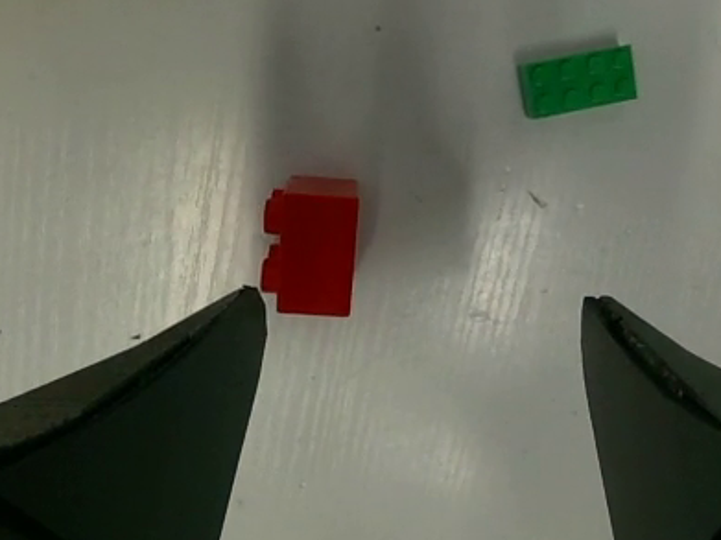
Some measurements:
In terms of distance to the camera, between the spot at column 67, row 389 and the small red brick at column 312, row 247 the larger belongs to the small red brick at column 312, row 247.
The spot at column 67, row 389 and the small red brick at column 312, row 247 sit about 94mm from each other.
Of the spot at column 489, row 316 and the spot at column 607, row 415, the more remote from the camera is the spot at column 489, row 316.
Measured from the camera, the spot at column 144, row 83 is 204mm away.
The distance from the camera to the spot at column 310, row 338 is 226mm.
